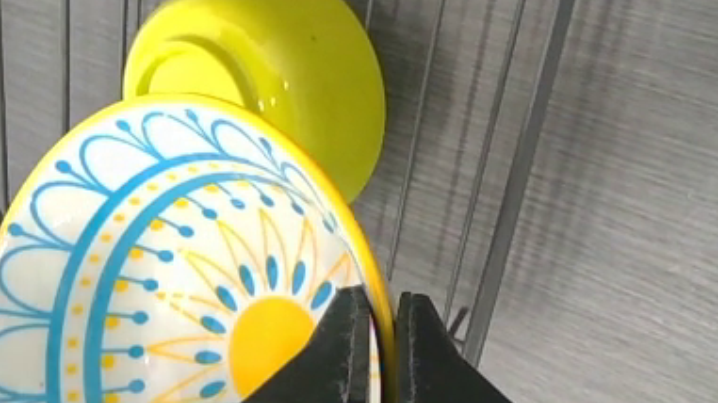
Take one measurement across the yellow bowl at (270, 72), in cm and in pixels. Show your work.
True size ≈ 9.6 cm
Opposite edges: (156, 7), (387, 115)
Size in the image = √((387 - 156)² + (115 - 7)²) = 255 px
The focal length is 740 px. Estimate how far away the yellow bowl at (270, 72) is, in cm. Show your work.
Depth = focal length · true size / size in the image = 740 · 9.6 / 255 = 27.9 cm
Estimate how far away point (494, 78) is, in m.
0.29
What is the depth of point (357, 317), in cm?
12.6
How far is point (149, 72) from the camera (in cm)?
28.1
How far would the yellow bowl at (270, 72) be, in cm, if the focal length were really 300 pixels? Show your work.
Depth = focal length · true size / size in the image = 300 · 9.6 / 255 = 11.3 cm
